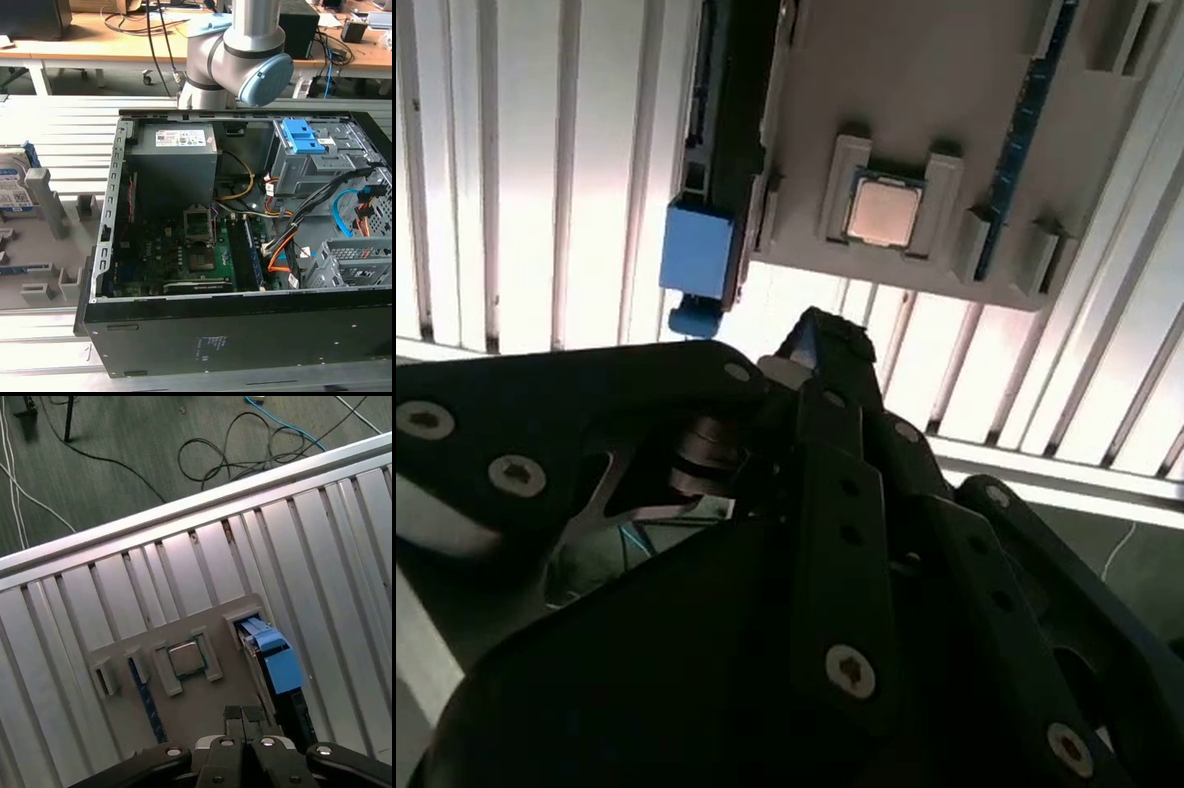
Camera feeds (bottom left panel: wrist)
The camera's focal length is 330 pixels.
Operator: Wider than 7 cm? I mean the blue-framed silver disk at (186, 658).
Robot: no
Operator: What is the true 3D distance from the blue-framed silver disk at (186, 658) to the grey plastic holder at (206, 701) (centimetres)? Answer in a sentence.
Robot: Going straight from the blue-framed silver disk at (186, 658) to the grey plastic holder at (206, 701) covers 5.7 cm.
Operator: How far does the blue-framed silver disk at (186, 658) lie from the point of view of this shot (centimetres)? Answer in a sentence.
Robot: The z-distance from the camera to the blue-framed silver disk at (186, 658) is 35.3 cm.
